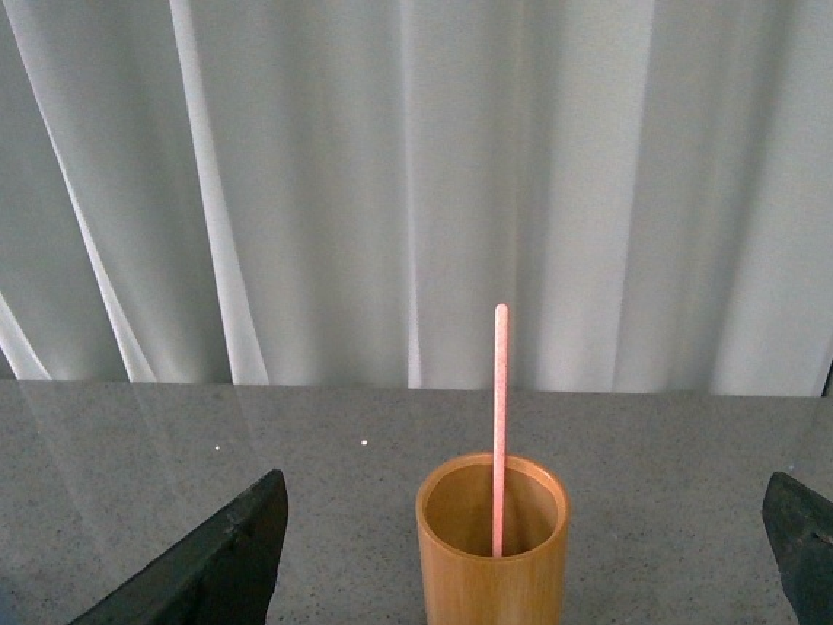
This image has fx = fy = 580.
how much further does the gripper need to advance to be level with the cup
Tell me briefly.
11.6 centimeters or so.

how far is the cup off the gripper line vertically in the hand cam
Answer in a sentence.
It's 19.0 centimeters down.

